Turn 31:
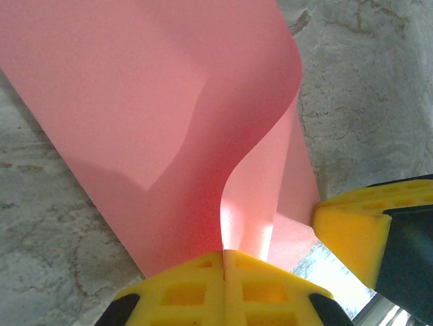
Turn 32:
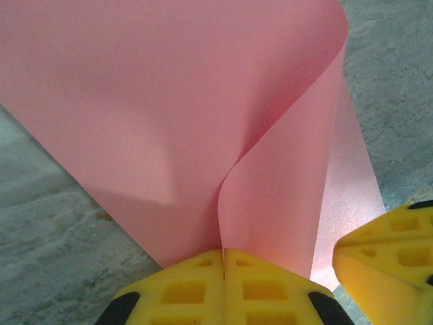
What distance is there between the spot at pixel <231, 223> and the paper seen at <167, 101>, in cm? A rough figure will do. 4
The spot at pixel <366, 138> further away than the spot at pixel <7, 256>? yes
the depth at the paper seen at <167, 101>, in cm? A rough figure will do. 7
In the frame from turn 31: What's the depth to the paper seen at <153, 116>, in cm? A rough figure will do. 9
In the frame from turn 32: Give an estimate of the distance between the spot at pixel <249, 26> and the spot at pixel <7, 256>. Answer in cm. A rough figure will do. 9
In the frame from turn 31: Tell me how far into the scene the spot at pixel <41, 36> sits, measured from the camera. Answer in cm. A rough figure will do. 7
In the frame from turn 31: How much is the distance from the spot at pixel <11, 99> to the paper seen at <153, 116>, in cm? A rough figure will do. 4
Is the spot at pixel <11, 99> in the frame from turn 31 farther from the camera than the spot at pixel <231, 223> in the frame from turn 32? no
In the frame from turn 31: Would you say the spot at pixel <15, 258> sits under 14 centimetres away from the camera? yes
